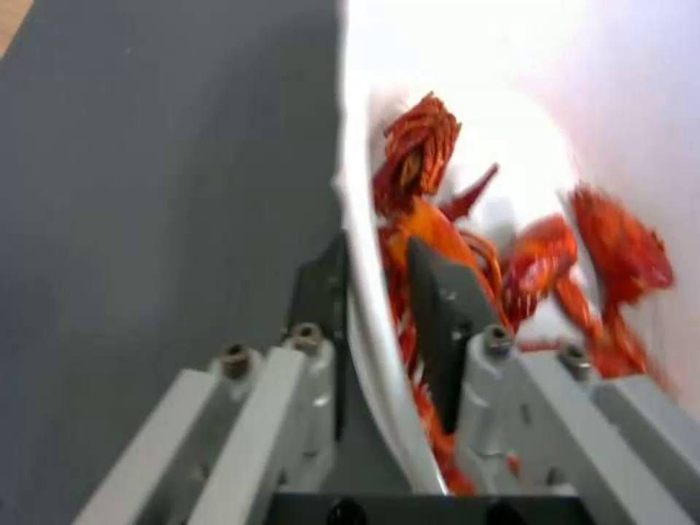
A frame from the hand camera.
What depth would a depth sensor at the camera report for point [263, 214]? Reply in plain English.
Looks like 178 mm.

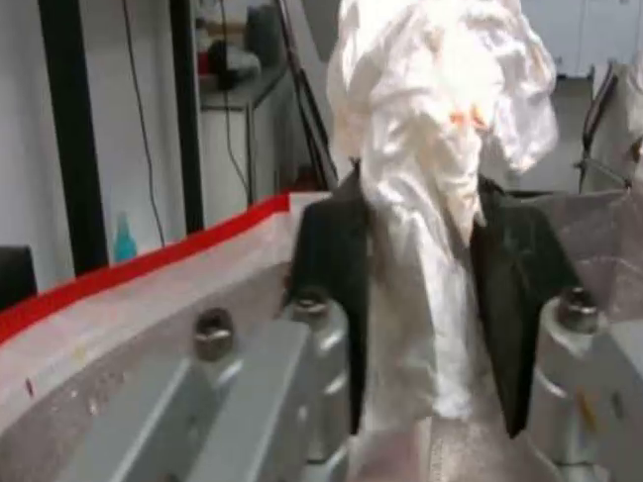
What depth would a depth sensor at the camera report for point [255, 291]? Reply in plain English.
Looks like 249 mm.

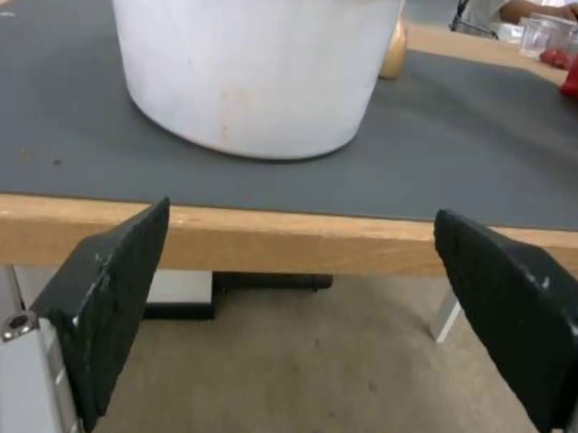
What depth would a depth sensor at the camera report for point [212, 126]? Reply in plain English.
Looks like 219 mm.

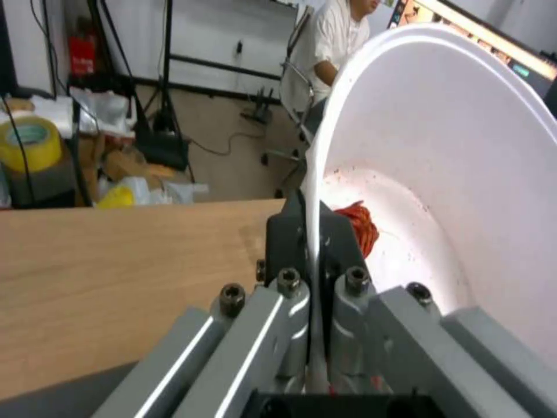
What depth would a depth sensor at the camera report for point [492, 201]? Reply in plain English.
Looks like 211 mm.

